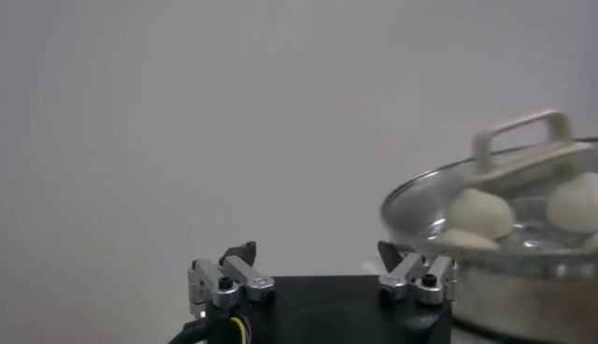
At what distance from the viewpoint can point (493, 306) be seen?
0.710ft

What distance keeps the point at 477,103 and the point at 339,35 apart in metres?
0.320

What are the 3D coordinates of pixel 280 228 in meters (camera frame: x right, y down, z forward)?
(-0.041, 0.104, 0.596)

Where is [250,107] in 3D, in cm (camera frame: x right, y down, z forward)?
(-9.3, -12.1, 55.8)

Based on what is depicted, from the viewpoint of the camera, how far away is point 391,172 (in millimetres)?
618

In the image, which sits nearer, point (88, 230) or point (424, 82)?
point (88, 230)

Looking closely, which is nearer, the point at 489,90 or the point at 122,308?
the point at 122,308

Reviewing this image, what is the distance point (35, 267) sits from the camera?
0.525 meters

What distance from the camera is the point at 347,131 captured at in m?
0.594

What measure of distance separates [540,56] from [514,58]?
0.064m

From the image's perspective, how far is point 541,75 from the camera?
0.647 m

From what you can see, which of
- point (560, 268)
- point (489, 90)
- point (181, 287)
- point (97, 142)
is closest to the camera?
point (560, 268)

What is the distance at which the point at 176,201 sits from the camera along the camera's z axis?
55.5 cm

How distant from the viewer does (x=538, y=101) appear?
2.142ft

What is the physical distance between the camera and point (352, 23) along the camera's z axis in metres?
0.571

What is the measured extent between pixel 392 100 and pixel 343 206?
22.9 centimetres

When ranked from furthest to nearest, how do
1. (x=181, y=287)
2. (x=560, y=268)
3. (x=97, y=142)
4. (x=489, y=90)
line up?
(x=489, y=90), (x=181, y=287), (x=97, y=142), (x=560, y=268)

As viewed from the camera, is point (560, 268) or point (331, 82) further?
point (331, 82)

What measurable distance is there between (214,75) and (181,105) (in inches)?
3.06

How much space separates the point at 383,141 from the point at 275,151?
0.707 ft

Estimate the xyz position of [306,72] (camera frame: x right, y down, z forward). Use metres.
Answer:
(0.007, -0.189, 0.567)

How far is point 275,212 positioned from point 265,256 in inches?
3.50

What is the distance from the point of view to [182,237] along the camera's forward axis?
0.565 metres
